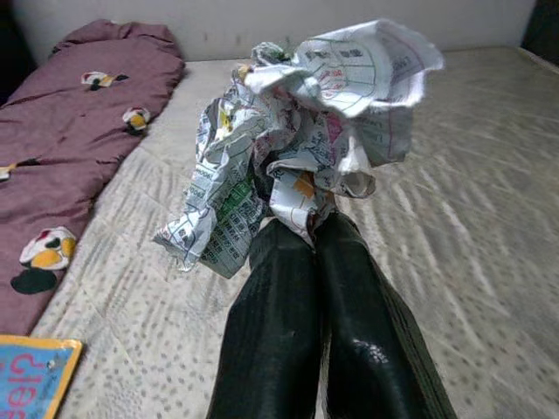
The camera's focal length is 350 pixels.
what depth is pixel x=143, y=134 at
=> It's roughly 879 mm from the lens.
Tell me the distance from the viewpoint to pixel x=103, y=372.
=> Roughly 436 mm from the viewpoint.
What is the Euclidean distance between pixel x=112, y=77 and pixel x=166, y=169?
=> 508 mm
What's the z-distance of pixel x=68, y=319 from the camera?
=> Looks like 495 mm.
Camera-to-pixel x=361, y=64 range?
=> Somewhere near 74 mm.
